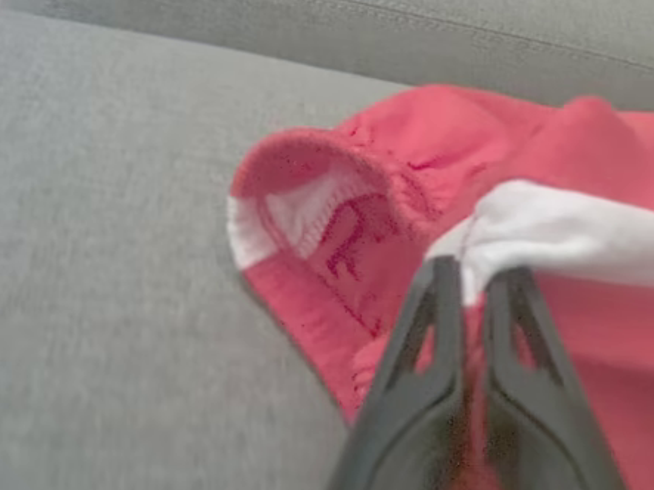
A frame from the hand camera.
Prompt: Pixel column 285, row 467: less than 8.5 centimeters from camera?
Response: nope

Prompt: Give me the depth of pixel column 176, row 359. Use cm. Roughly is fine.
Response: 18

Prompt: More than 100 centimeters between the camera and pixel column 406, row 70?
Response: nope

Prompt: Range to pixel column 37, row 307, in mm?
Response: 184

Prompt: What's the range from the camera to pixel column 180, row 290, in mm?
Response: 196

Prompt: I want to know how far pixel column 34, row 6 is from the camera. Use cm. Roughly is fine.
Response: 45

